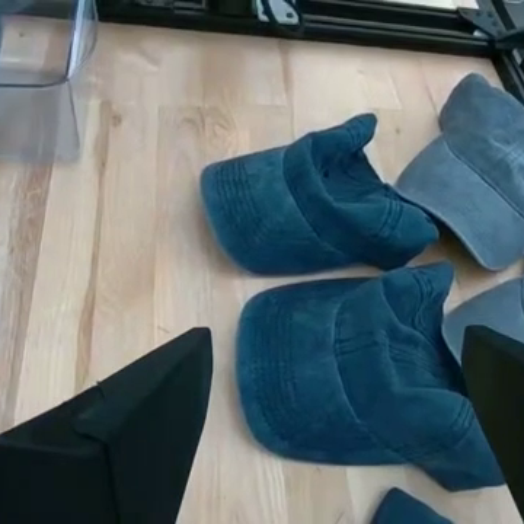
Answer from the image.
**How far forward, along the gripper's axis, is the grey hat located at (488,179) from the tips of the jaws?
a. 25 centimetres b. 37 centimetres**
b

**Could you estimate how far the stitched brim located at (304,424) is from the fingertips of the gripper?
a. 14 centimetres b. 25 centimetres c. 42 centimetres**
b

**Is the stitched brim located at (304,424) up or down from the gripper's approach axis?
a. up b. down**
b

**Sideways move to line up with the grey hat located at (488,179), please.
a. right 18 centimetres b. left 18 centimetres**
a

